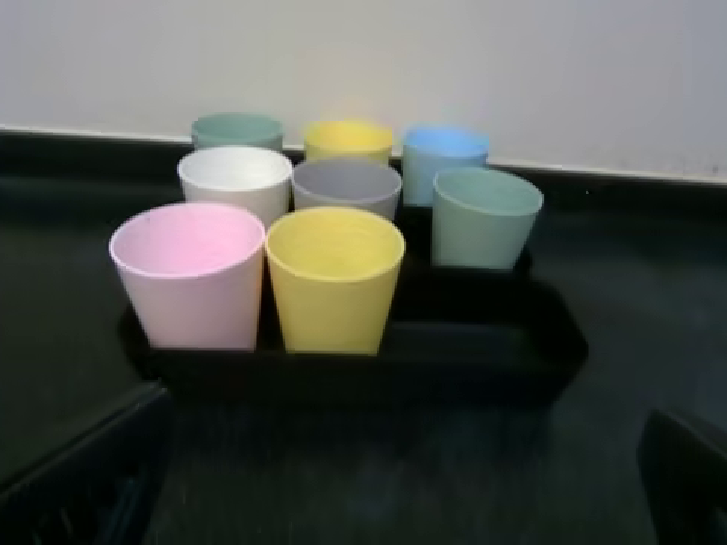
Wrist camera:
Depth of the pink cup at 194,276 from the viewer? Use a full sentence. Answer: In camera coordinates, the pink cup at 194,276 has a depth of 22.7 centimeters.
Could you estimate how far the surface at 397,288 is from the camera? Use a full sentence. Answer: The surface at 397,288 appears at a camera distance of 33.5 centimeters.
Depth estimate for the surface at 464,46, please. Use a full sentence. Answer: The camera sees the surface at 464,46 at a depth of 43.5 centimeters.
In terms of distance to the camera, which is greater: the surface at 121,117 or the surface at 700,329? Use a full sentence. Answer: From the camera's viewpoint, the farther of the surface at 121,117 and the surface at 700,329 is the surface at 121,117.
